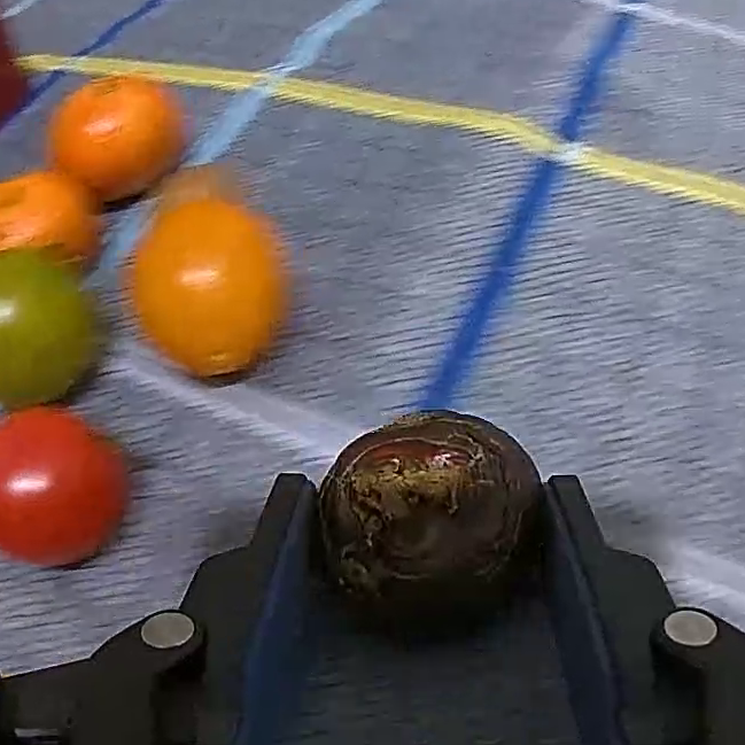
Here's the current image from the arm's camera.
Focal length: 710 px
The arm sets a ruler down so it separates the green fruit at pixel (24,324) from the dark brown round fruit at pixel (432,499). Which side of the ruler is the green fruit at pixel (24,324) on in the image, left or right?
left
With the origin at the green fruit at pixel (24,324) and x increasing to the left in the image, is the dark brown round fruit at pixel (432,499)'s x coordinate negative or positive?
negative
